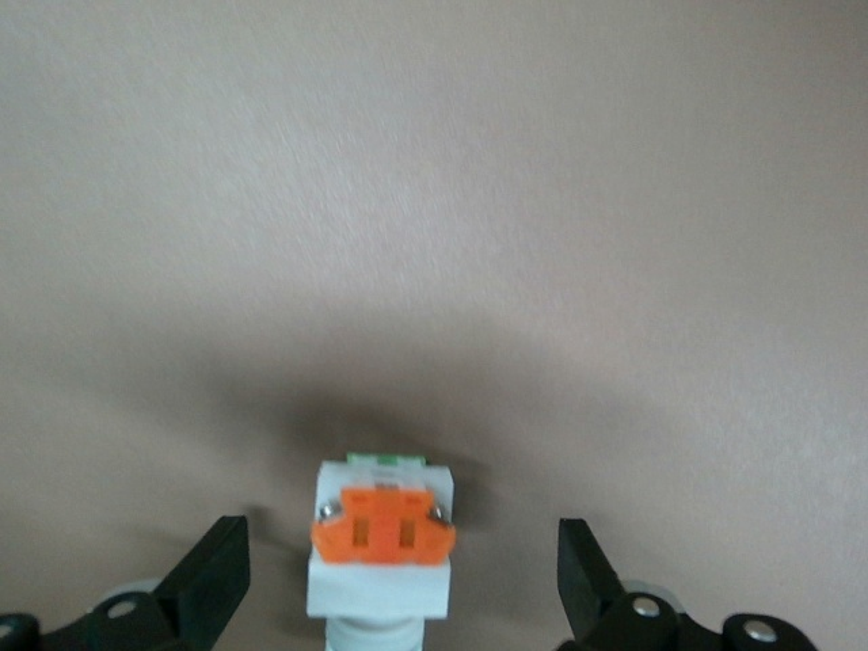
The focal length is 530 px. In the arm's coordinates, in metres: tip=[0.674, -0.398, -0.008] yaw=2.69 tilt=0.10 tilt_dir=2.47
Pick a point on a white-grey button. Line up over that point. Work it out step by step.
White-grey button: at (380, 589)
Spot straight below the gripper: (405, 530)
Offset right in the image ≈ -0.008 m
Offset up in the image ≈ -0.003 m
Image right, in the arm's axes = (cos(yaw), sin(yaw)) = (cos(2.69), sin(2.69)) = (-0.900, 0.436)
Image up, in the arm's axes = (-sin(yaw), cos(yaw)) = (-0.436, -0.900)
Move = offset right · image right + offset up · image up = -0.008 · (-0.900, 0.436) + (-0.003) · (-0.436, -0.900) = (0.009, -0.001) m
New position = tip + move = (0.674, -0.398) + (0.009, -0.001) = (0.683, -0.399) m
Length of the move = √(0.009² + (-0.001)²) = 0.009 m
Lined up before moving (within 0.02 m)? 0.009 < 0.02, so yes
